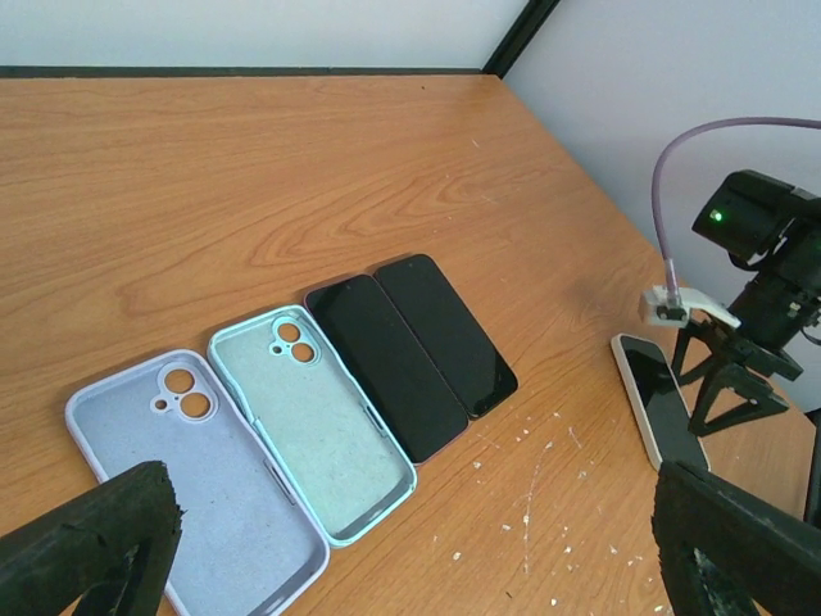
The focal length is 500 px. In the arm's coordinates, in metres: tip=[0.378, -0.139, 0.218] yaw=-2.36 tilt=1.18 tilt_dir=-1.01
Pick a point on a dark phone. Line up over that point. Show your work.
Dark phone: at (354, 313)
Going straight down, the gripper lands: below the image
Gap right in the image: about 0.055 m
Gap up in the image: about 0.206 m
Image right, in the arm's axes = (cos(yaw), sin(yaw)) = (cos(-2.36), sin(-2.36)) = (-0.710, -0.704)
Image up, in the arm's axes = (-sin(yaw), cos(yaw)) = (0.704, -0.710)
Move = gap right * image right + gap up * image up = 0.055 * (-0.710, -0.704) + 0.206 * (0.704, -0.710) = (0.106, -0.185) m
New position = tip + move = (0.378, -0.139) + (0.106, -0.185) = (0.484, -0.324) m
Length of the move = sqrt(0.106^2 + (-0.185)^2) = 0.213 m
Lined up already (within 0.02 m)? 0.213 >= 0.02, so no
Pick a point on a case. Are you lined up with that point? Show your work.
Case: at (349, 471)
Going straight down, the gripper lands: below the image
Gap right in the image: about 0.065 m
Gap up in the image: about 0.089 m
Image right, in the arm's axes = (cos(yaw), sin(yaw)) = (cos(-2.36), sin(-2.36)) = (-0.710, -0.704)
Image up, in the arm's axes = (-sin(yaw), cos(yaw)) = (0.704, -0.710)
Move = gap right * image right + gap up * image up = 0.065 * (-0.710, -0.704) + 0.089 * (0.704, -0.710) = (0.017, -0.109) m
New position = tip + move = (0.378, -0.139) + (0.017, -0.109) = (0.395, -0.248) m
Length of the move = sqrt(0.017^2 + (-0.109)^2) = 0.110 m
Lined up (within 0.02 m)? 0.110 >= 0.02, so no
